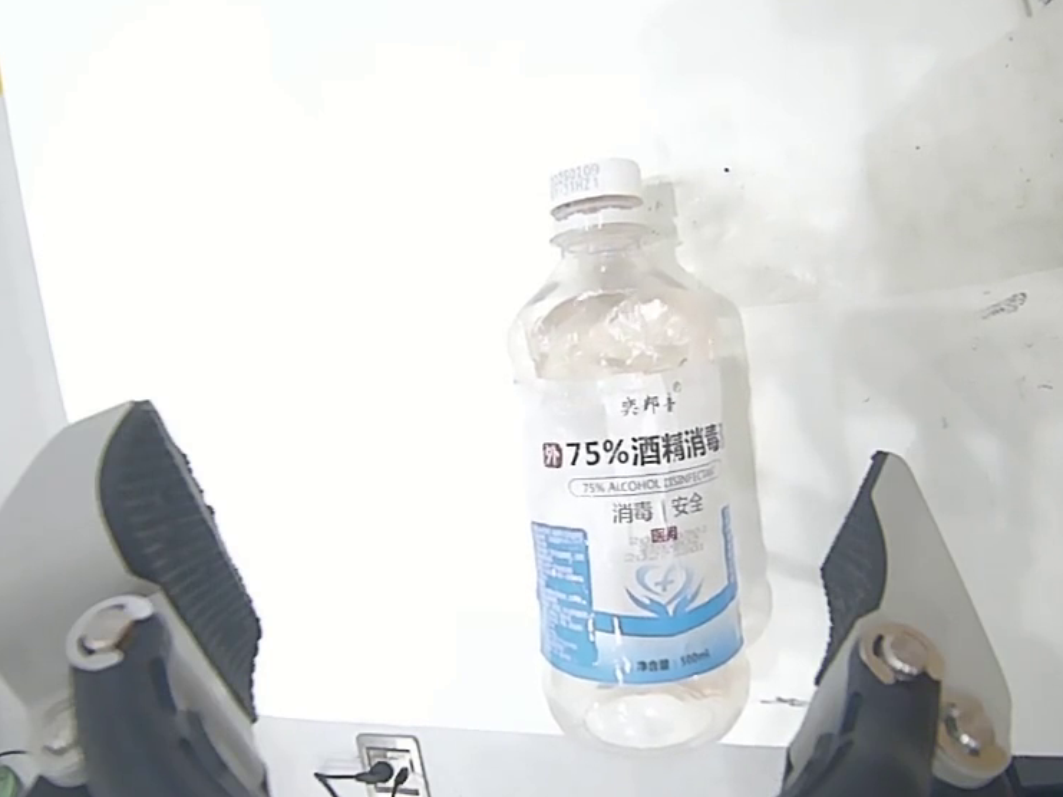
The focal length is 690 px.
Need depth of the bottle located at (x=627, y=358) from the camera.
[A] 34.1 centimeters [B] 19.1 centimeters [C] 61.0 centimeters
[B] 19.1 centimeters

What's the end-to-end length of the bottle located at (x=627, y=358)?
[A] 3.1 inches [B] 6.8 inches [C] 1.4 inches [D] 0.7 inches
[B] 6.8 inches

